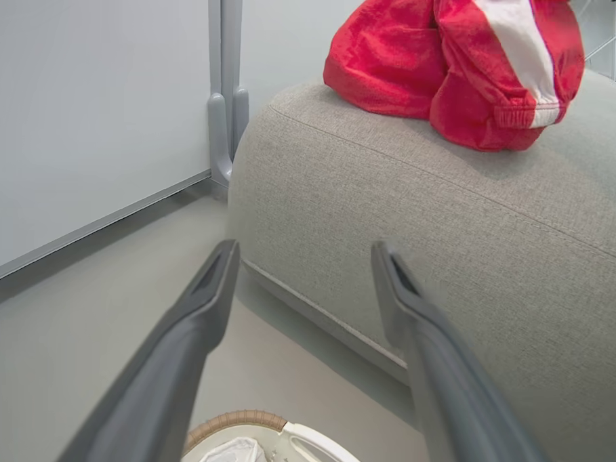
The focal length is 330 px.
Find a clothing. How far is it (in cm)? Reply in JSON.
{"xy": [450, 60], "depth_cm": 27.6}
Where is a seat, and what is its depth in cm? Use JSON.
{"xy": [470, 223], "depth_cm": 28.4}
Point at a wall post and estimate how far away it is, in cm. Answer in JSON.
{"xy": [223, 101], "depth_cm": 64.2}
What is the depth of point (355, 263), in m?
0.351
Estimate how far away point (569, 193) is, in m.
0.277
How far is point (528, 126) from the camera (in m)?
0.252
